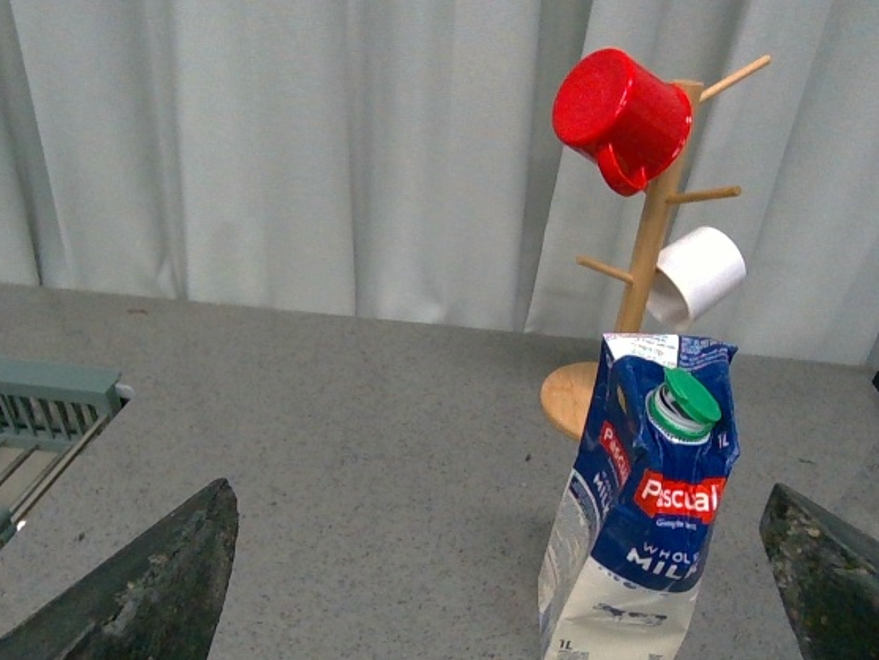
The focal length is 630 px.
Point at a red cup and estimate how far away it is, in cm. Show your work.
Pixel: (619, 120)
Edge pixels: (573, 70), (671, 162)
Size in pixels = √((671 - 573)² + (162 - 70)²) = 134 px
Actual size ≈ 9.1 cm
Depth = focal length × actual size / size in pixels = 630 × 9.1 / 134 = 42.8 cm
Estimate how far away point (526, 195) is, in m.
0.646
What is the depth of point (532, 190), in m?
0.644
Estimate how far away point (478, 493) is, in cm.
50.2
